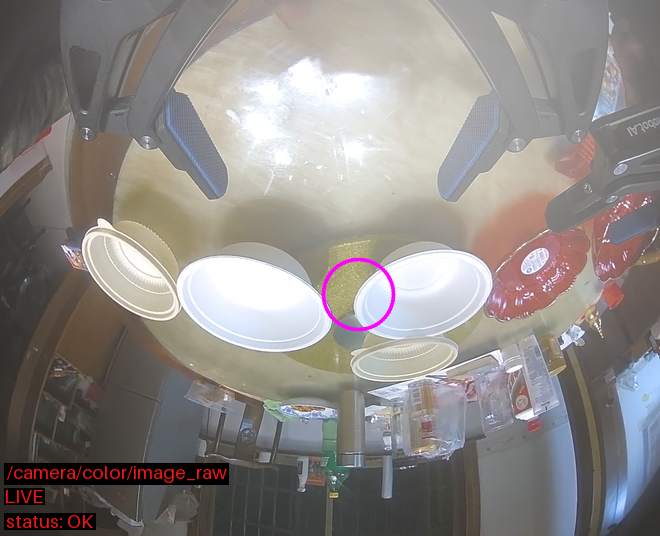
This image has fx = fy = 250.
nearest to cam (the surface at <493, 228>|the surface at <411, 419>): surface at <493, 228>
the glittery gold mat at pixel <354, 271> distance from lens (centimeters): 27.7
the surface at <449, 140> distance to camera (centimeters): 18.9
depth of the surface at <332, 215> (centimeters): 25.1
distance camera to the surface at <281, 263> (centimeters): 19.6
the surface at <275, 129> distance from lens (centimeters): 19.0
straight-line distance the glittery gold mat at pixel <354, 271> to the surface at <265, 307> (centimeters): 11.0
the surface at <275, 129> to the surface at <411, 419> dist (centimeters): 57.3
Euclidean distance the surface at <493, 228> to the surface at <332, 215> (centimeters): 18.5
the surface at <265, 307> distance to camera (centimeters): 28.7
